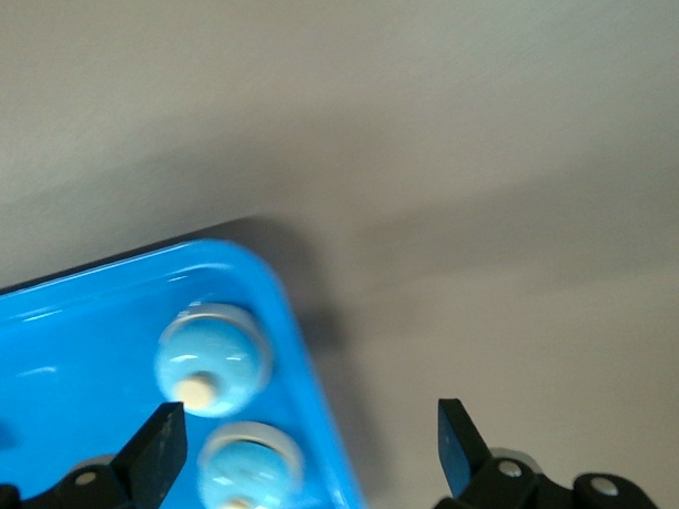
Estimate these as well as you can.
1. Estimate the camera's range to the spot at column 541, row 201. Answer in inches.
8.7in
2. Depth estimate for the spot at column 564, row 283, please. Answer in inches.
9.3in
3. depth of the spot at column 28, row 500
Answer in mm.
104mm
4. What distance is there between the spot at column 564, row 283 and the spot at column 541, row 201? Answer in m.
0.050m
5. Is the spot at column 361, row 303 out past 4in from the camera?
yes
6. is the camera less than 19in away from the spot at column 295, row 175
yes
